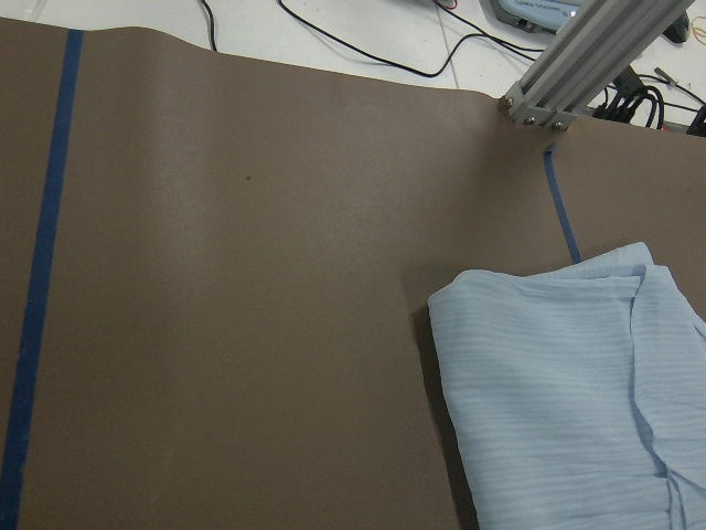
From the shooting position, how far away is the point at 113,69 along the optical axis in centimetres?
36.3

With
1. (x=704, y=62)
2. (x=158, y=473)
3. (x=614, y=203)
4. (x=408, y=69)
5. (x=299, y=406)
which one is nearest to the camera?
(x=158, y=473)

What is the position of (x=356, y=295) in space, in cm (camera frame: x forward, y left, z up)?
(35.2, -0.2, -1.9)

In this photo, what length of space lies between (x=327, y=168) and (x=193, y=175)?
0.098m

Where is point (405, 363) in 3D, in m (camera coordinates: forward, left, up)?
(0.344, -0.035, -0.064)

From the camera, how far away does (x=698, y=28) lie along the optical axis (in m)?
0.966

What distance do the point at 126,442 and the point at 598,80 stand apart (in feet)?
1.475

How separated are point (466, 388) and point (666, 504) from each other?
171mm

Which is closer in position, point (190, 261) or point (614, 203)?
point (190, 261)

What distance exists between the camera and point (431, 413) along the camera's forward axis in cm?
33.5

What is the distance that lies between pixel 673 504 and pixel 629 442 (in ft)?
0.161

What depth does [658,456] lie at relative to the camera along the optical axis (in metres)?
0.369

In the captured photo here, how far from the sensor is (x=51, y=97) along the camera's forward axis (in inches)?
13.34

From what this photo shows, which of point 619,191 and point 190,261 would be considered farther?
point 619,191

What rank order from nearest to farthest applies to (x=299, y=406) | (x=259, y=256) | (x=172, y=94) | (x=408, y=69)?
(x=299, y=406)
(x=259, y=256)
(x=172, y=94)
(x=408, y=69)

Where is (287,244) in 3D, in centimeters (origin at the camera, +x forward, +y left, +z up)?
(35.0, 4.5, 1.6)

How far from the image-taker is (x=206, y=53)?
397mm

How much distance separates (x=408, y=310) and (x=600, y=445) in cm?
16.3

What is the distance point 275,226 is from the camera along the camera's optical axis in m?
0.353

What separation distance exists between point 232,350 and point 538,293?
23.4 cm

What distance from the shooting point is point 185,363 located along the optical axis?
296mm

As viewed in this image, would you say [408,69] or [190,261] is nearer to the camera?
[190,261]

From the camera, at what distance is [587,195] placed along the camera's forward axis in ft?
1.551
